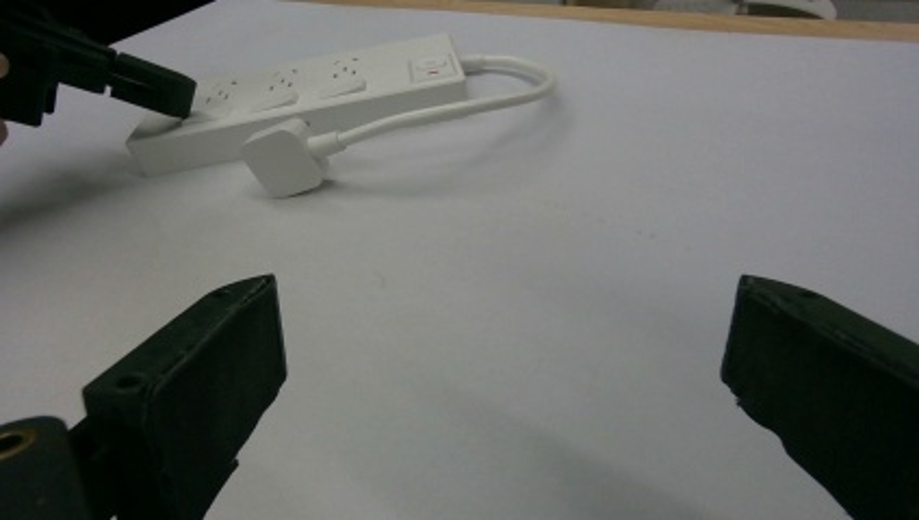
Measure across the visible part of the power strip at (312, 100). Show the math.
Real span: about 20.9 cm
Edge pixels: (128, 139), (461, 69)
Span in pixels = sqrt((461 - 128)^2 + (139 - 69)^2) = 340 px
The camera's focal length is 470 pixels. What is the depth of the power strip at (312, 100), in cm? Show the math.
Distance from the camera = focal length * real span / span in pixels = 470 * 20.9 / 340 = 28.9 cm
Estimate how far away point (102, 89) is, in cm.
25.9
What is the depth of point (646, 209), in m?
0.21
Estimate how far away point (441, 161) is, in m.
0.27
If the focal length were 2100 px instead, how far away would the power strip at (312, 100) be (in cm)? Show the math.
Distance from the camera = focal length * real span / span in pixels = 2100 * 20.9 / 340 = 129.1 cm
